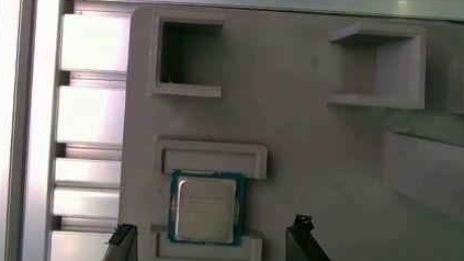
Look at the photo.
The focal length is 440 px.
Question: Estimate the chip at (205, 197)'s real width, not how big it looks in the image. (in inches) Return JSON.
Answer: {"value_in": 1.4}

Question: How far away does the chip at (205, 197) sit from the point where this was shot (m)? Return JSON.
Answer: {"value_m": 0.219}

